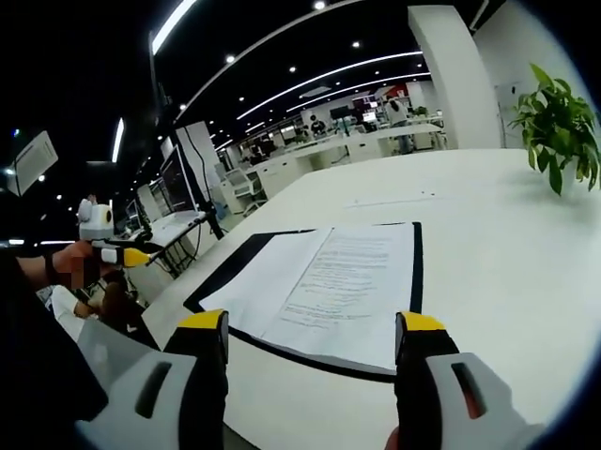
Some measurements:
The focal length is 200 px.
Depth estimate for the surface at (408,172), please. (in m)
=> Approx. 0.664 metres
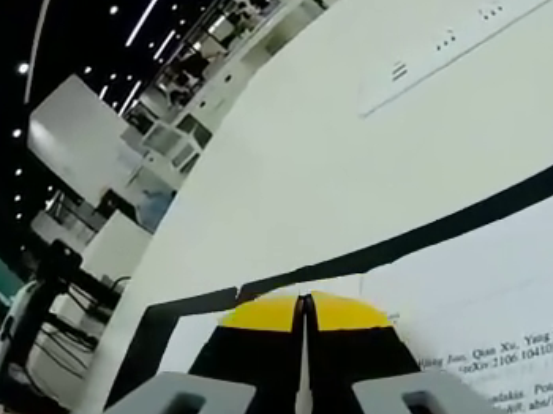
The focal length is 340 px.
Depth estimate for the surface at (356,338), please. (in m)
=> Approx. 0.084 metres
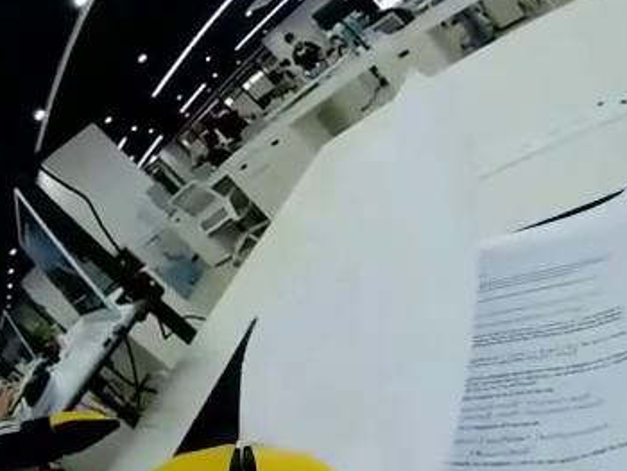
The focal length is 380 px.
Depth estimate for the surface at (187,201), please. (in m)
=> Approx. 3.324 metres
